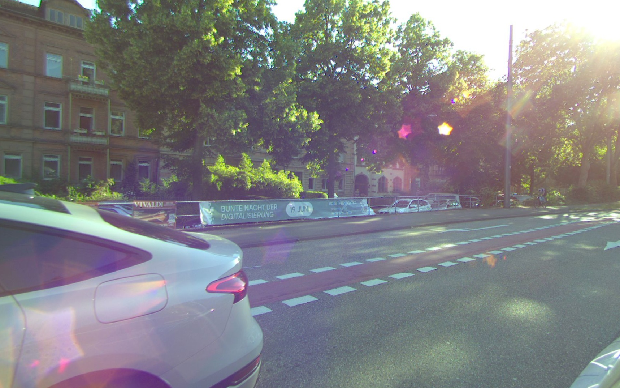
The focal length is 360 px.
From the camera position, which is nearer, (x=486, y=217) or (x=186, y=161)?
(x=486, y=217)

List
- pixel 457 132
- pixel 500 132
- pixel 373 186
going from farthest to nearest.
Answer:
pixel 373 186
pixel 500 132
pixel 457 132

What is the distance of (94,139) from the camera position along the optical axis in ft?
87.7

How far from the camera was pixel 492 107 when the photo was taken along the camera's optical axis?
102ft

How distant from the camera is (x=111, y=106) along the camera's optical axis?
93.7ft

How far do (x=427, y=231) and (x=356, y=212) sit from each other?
4.29 metres

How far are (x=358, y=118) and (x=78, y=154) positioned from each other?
69.4ft

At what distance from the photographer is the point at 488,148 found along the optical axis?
119 ft

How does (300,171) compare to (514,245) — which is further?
(300,171)

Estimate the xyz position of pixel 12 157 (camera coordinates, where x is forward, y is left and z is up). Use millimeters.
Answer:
(24897, 20417, 2440)

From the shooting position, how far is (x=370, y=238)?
10.7m

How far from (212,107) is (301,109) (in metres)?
5.05

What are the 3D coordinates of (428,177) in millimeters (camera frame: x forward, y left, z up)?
(59313, -19716, 2656)

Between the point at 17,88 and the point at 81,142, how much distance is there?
16.4 ft

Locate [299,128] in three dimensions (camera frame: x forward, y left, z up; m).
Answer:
(17.38, 0.47, 3.07)

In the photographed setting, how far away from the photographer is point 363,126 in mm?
25839

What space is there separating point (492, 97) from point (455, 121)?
14.1ft

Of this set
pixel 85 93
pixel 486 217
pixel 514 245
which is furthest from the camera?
pixel 85 93

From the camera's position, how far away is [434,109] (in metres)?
30.8

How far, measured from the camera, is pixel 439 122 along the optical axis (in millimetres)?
29709

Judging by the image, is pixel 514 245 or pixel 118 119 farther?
pixel 118 119

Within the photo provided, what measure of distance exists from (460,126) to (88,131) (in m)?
30.8

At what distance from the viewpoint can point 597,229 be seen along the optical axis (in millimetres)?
12957
